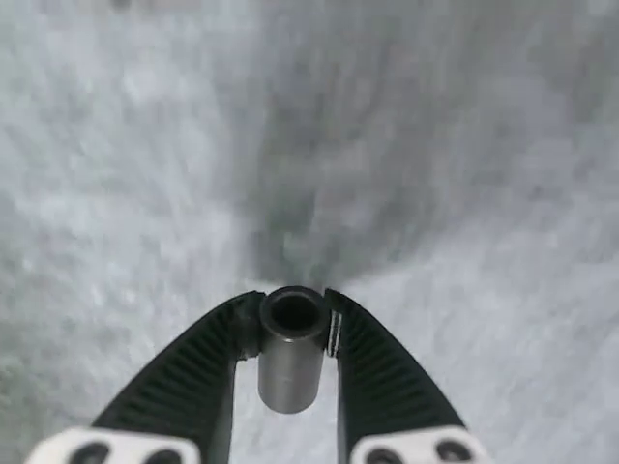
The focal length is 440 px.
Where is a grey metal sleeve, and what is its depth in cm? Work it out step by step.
Location: (295, 316)
Endpoints: (260, 349), (323, 350)
Size in pixels = sqrt((323 - 260)^2 + (350 - 349)^2) = 63 px
Real size ≈ 1.7 cm
Depth = focal length * real size / size in pixels = 440 * 1.7 / 63 = 11.9 cm
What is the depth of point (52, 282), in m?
0.13
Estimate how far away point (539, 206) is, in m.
0.12
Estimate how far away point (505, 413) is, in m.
0.16
